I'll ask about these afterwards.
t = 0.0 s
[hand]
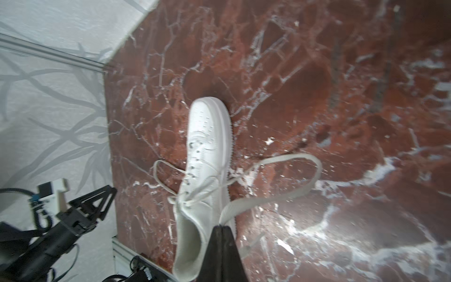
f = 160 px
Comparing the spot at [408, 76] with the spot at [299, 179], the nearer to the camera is the spot at [408, 76].
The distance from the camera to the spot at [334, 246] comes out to 21.4 centimeters.
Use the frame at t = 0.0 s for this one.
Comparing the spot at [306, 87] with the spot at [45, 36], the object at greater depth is the spot at [45, 36].
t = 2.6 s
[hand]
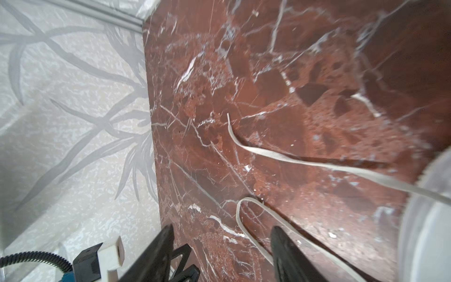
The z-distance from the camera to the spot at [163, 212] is 51.3 centimeters.
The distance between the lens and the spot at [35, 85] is 38.4 centimeters.
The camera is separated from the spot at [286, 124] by 19.8 centimeters.
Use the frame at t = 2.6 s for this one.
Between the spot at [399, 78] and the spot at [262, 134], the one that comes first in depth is the spot at [399, 78].
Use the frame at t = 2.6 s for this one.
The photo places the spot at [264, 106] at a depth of 21.8 centimeters.
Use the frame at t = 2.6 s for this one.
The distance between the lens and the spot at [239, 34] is 23.6 centimeters.
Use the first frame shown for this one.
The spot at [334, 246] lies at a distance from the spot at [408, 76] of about 20.8 centimeters.
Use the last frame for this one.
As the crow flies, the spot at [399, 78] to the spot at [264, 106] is 12.2 centimeters.
